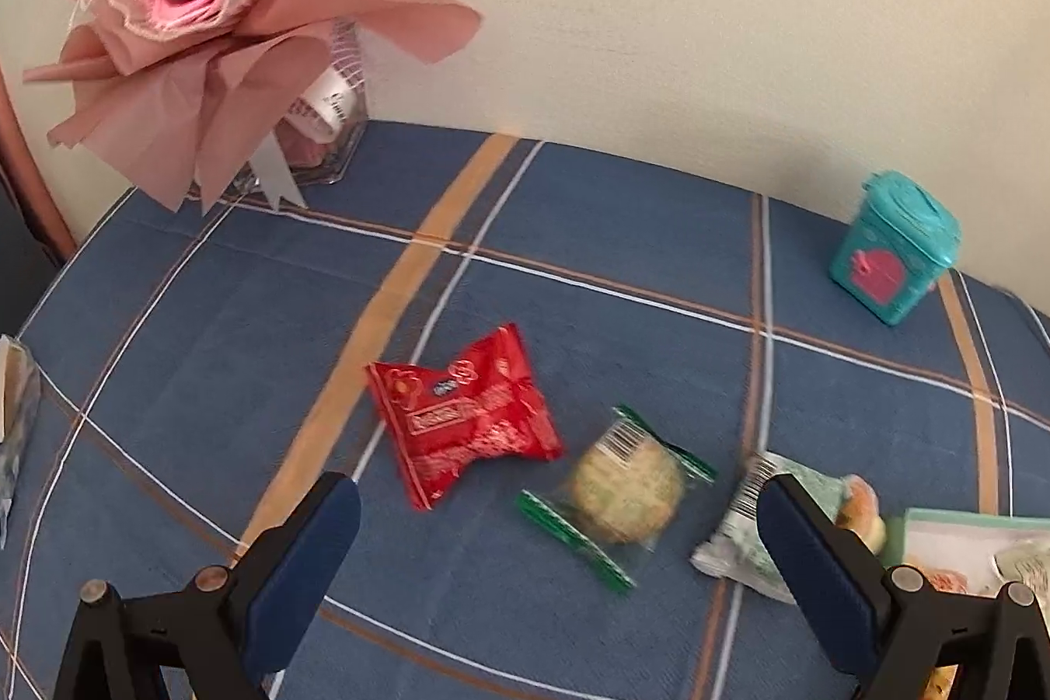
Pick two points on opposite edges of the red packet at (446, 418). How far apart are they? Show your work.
True span ≈ 7.4 cm
Edges: (392, 439), (535, 384)
Apparent span = √((535 - 392)² + (439 - 384)²) = 153 px
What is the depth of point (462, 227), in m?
0.323
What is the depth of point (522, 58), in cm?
34.0
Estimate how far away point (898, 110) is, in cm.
27.5
